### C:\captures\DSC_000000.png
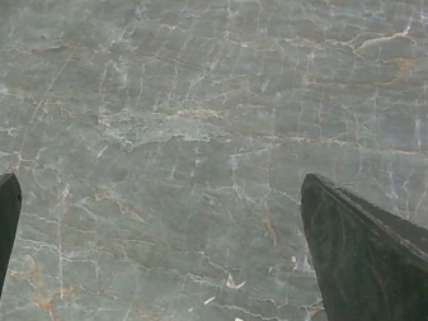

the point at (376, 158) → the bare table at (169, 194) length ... 14.2 cm
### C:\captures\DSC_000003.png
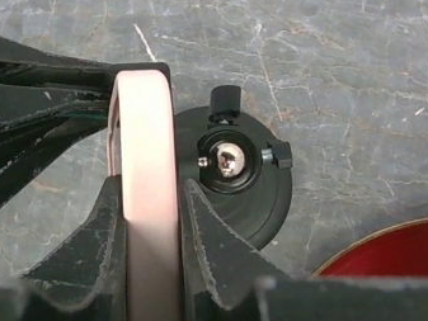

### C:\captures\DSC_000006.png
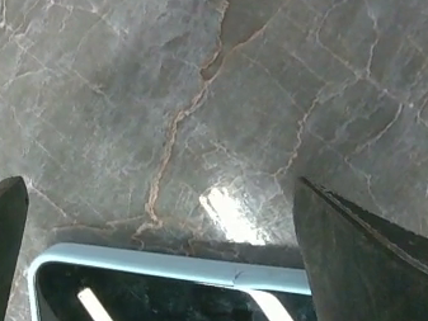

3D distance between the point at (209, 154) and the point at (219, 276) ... 3.9 cm
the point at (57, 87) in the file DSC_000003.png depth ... 16.3 cm
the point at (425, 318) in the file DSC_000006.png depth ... 8.0 cm
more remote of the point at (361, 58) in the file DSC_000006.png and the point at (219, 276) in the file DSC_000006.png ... The point at (219, 276) in the file DSC_000006.png
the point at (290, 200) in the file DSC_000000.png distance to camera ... 33.9 cm
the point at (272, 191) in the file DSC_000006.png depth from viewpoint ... 16.1 cm
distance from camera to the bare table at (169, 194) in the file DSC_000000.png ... 35.8 cm
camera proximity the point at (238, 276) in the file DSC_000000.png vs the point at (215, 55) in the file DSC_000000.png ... The point at (238, 276) in the file DSC_000000.png
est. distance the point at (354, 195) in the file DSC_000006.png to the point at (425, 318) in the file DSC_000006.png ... 7.6 cm
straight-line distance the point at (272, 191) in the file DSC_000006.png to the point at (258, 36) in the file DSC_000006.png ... 4.9 cm
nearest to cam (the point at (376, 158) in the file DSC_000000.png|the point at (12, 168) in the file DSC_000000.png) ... The point at (376, 158) in the file DSC_000000.png
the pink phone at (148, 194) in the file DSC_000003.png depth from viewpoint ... 10.8 cm
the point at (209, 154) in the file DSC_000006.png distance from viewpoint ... 16.3 cm
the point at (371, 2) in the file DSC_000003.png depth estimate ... 40.2 cm
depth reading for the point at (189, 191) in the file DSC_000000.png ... 35.6 cm
